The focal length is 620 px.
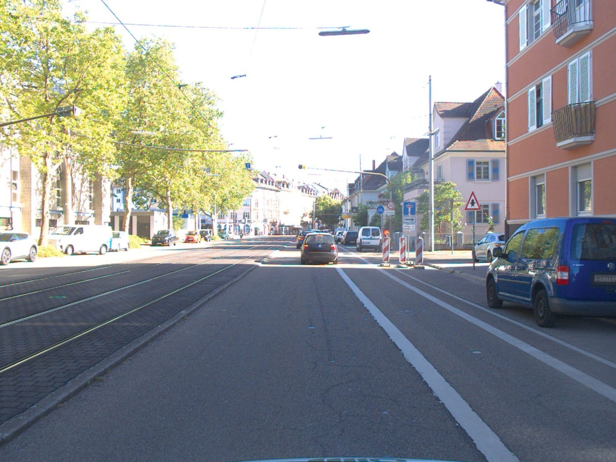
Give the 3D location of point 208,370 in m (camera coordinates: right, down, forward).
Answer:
(-1.10, 1.47, 6.92)

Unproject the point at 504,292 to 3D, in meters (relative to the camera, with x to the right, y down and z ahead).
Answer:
(3.99, 1.18, 12.53)

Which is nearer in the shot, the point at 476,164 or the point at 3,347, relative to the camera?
the point at 3,347

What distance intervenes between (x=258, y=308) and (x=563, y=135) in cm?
1190

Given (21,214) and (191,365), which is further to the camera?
(21,214)

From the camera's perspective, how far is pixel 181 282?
16.9 m

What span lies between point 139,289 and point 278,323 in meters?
6.11

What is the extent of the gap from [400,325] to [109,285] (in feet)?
29.3

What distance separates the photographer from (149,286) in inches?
625

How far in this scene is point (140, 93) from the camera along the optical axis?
157 ft

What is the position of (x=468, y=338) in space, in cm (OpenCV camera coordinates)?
(234, 149, 902)

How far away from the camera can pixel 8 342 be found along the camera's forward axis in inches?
324

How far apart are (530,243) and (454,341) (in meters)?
3.84

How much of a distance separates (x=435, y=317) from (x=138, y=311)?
5288mm

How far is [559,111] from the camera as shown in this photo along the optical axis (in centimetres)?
1901

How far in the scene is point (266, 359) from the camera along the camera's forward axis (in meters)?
7.50

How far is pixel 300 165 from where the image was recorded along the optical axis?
4383cm

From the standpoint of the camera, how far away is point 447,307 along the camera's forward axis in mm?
12920

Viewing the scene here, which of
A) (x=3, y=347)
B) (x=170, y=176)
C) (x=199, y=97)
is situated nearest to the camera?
(x=3, y=347)

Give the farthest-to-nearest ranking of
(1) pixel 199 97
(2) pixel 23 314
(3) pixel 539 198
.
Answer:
(1) pixel 199 97, (3) pixel 539 198, (2) pixel 23 314

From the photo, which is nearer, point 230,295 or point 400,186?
point 230,295

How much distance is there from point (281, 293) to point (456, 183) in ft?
109

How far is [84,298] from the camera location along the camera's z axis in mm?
13102
